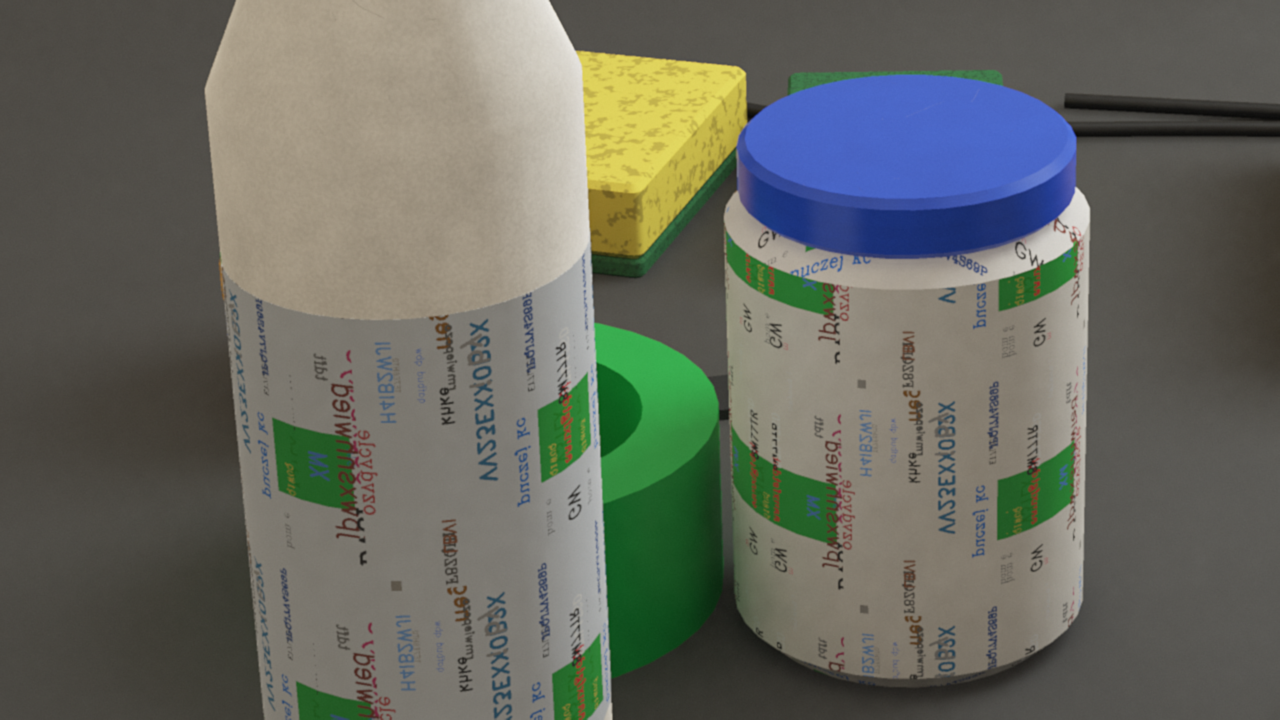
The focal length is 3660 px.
(1) I'm trying to figure out if the jar @ 907,378 or the surface at 907,43 is closer to the camera. Which?
a: the surface at 907,43 b: the jar @ 907,378
Solution: b
(2) How far off is the surface at 484,222 from whoever took this picture?
a: 0.72 metres b: 0.34 metres
Solution: a
(3) Work out whether the surface at 1091,24 or the surface at 1161,255 is the more distant one.
a: the surface at 1091,24 b: the surface at 1161,255
Solution: a
